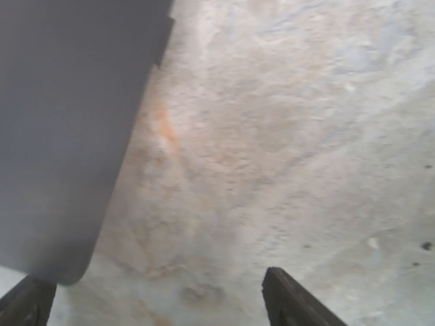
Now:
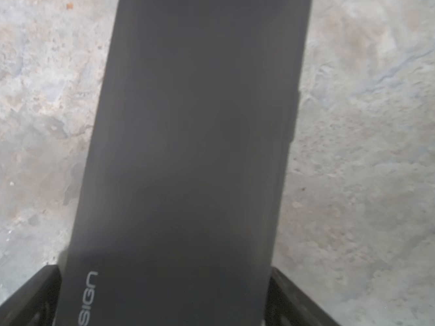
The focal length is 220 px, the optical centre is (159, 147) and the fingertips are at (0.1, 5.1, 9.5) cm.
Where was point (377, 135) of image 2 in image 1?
[272, 70]
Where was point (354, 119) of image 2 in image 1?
[255, 55]
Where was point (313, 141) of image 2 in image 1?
[219, 70]
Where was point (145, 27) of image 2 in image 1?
out of view
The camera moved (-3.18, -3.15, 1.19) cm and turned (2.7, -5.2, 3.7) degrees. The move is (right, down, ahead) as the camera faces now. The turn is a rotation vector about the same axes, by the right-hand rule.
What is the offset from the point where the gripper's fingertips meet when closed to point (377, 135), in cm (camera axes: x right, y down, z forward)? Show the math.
Same point in image 1: (272, 70)
Lens distortion: small
Without the rotation = (272, 70) rotated by (-2.7, 5.2, -3.7) degrees = (291, 70)
Shift in x = 291 - 377 = -86 px
Pixels from centre = 291 - 159 = 132 px
Depth = (focal length * move right - pixels from centre * move ahead) / shift = (220 * (-3.18) - 132 * 1.19) / (-86) = (-699.6 - 157.08) / (-86) = -856.68 / (-86) = 10.0 cm
Right of the camera = (x - centre x) * depth / focal length = (377 - 159) * 10.0 / 220 = 9.9 cm
Down from the camera = (y - centre y) * depth / focal length = (135 - 147) * 10.0 / 220 = -0.5 cm
Offset = (right, down, depth) - fingertips = (9.9, -0.5, 10.0) - (0.1, 5.1, 9.5) = (9.8, -5.6, 0.5) cm
Between the fingers? no
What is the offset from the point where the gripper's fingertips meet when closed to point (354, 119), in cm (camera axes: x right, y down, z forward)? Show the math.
Same point in image 1: (255, 55)
Lens distortion: small
Without the rotation = (255, 55) rotated by (-2.7, 5.2, -3.7) degrees = (272, 57)
Shift in x = 272 - 354 = -82 px
Pixels from centre = 272 - 159 = 113 px
Depth = (focal length * move right - pixels from centre * move ahead) / shift = (220 * (-3.18) - 113 * 1.19) / (-82) = (-699.6 - 134.47) / (-82) = -834.07 / (-82) = 10.2 cm
Right of the camera = (x - centre x) * depth / focal length = (354 - 159) * 10.2 / 220 = 9.0 cm
Down from the camera = (y - centre y) * depth / focal length = (119 - 147) * 10.2 / 220 = -1.3 cm
Offset = (right, down, depth) - fingertips = (9.0, -1.3, 10.2) - (0.1, 5.1, 9.5) = (8.9, -6.4, 0.7) cm
Between the fingers? no
